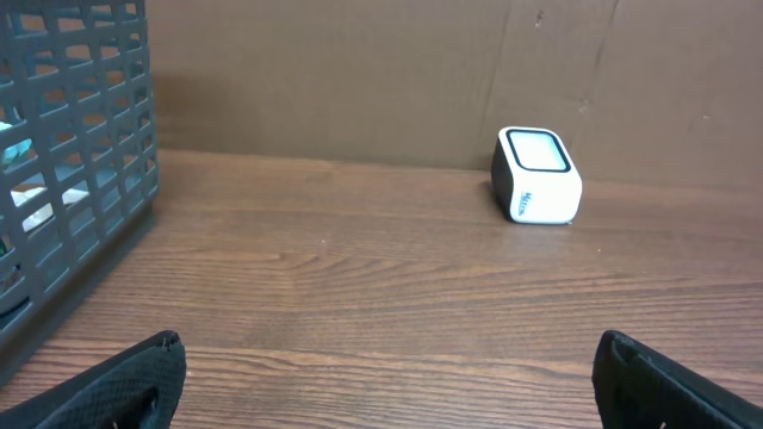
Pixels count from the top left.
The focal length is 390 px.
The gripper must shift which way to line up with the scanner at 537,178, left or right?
Right
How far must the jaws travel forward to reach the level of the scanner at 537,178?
36.8 cm
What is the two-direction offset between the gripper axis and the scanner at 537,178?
18.6 cm right / 9.3 cm down
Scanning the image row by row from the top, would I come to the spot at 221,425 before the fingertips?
No
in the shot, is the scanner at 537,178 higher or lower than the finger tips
Higher
